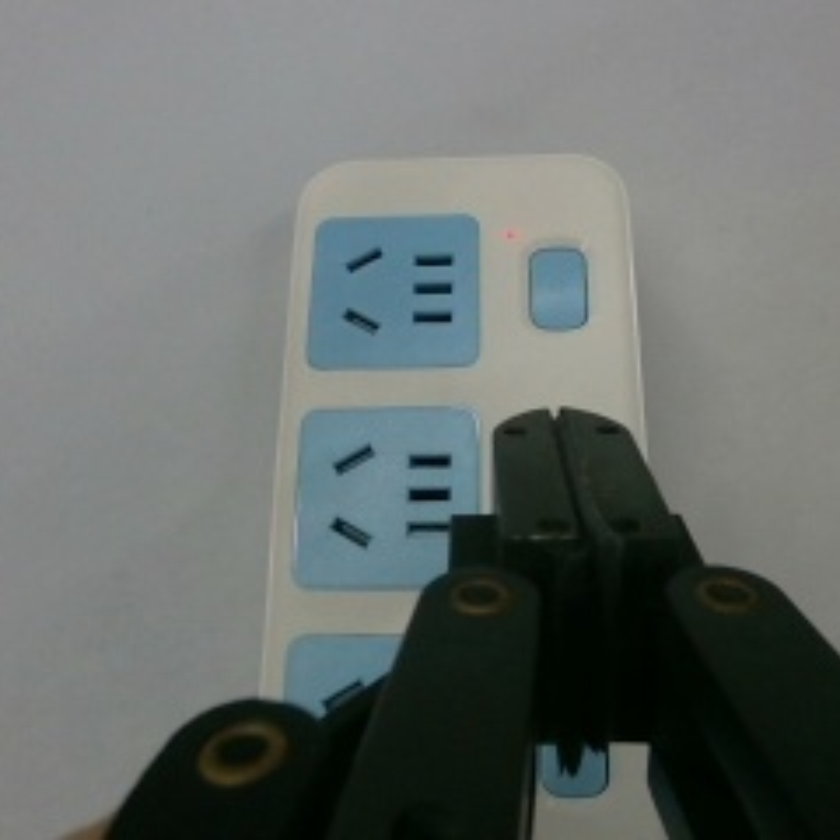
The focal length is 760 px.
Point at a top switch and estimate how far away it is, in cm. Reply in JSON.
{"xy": [558, 292], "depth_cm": 15.2}
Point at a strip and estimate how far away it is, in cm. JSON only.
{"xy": [453, 194], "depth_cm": 16.0}
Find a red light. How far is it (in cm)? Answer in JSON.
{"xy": [509, 232], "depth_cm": 15.7}
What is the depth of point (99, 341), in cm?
18.4
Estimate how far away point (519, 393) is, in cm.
14.6
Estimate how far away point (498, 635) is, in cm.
6.7
